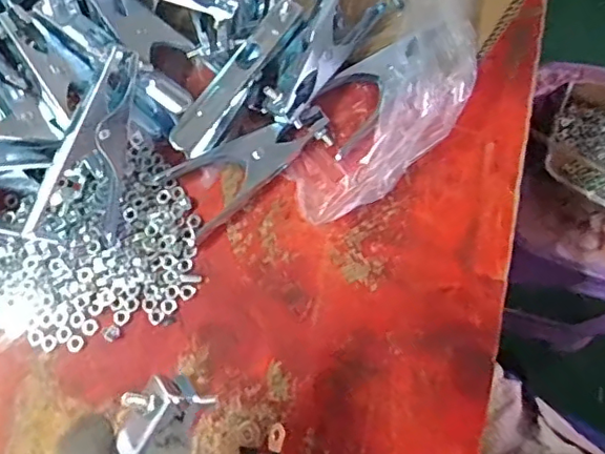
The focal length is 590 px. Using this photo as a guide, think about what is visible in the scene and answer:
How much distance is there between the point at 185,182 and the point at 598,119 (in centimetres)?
64.4

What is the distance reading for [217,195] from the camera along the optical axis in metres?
0.45

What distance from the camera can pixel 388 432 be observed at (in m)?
0.43

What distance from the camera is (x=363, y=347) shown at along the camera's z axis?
0.43 metres

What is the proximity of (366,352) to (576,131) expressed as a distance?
57.2 cm

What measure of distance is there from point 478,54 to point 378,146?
0.320 feet

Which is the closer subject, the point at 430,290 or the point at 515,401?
the point at 430,290

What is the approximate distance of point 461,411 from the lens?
0.42 meters

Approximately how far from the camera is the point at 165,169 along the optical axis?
0.44m

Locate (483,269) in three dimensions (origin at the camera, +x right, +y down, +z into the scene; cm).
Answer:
(13.3, 2.9, 44.4)

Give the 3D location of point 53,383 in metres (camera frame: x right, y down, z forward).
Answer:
(-0.171, 0.104, 0.423)

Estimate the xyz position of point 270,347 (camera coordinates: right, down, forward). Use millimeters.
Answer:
(-22, 81, 429)

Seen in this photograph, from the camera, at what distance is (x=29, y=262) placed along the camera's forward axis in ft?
1.40

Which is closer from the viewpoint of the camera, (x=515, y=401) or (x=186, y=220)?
(x=186, y=220)

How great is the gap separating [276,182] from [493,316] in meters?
0.18

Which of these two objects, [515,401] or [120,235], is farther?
[515,401]

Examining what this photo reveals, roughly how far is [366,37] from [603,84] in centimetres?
52.2

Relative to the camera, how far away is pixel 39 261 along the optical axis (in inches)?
16.76

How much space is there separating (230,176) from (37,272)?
0.499 ft

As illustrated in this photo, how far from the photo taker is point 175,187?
44.1cm

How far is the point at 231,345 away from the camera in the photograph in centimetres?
42.7
